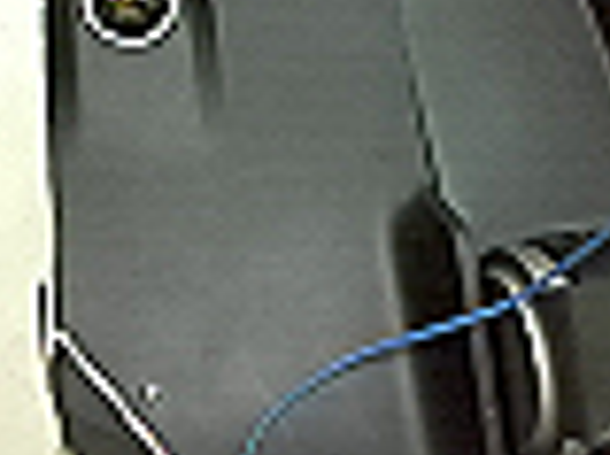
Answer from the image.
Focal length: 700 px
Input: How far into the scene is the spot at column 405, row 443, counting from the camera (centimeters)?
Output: 40.5 cm
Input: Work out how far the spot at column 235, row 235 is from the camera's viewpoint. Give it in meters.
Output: 0.435 m
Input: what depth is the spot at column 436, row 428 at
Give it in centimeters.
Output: 40.7 cm
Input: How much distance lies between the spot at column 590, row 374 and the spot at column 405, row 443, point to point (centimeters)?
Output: 12.5 cm
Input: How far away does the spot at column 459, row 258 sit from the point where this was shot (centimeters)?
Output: 39.2 cm
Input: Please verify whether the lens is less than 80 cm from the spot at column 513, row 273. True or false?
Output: true
